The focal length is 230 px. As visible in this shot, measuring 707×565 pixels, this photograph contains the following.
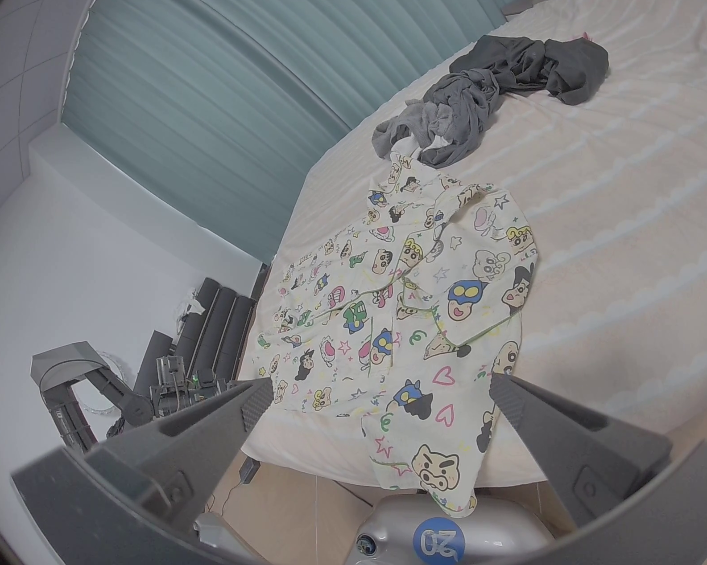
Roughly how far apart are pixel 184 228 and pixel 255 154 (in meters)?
1.08

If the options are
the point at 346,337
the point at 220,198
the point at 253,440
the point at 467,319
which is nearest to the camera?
the point at 467,319

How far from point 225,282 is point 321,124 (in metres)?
1.68

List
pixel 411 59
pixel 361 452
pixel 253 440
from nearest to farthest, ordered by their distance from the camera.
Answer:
pixel 361 452
pixel 253 440
pixel 411 59

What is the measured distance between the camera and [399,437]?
0.22m

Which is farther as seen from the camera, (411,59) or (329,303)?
(411,59)

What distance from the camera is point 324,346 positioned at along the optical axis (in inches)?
15.79

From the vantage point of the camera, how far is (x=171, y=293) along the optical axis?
180.4 cm

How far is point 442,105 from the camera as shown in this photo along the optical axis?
1.224 feet

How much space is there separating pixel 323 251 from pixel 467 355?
475mm

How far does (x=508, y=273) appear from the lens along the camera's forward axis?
20.3cm

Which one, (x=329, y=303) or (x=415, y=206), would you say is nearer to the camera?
(x=415, y=206)

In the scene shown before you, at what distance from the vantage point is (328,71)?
1.09m

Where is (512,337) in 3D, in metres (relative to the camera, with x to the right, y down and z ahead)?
(0.154, 0.057, 0.194)

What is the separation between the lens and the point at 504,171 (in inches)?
11.51

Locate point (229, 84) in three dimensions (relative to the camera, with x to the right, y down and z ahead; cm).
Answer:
(-86.0, -127.4, 111.1)

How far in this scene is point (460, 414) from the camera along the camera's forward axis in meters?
0.20

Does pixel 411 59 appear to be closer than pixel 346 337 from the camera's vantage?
No

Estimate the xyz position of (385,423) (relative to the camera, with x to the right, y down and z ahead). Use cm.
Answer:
(3.3, 15.9, 23.7)

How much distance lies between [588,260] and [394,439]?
27.7cm

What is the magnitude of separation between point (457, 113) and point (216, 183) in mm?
2029

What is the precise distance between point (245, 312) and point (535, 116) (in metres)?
2.38

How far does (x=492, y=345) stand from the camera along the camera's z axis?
0.21 meters
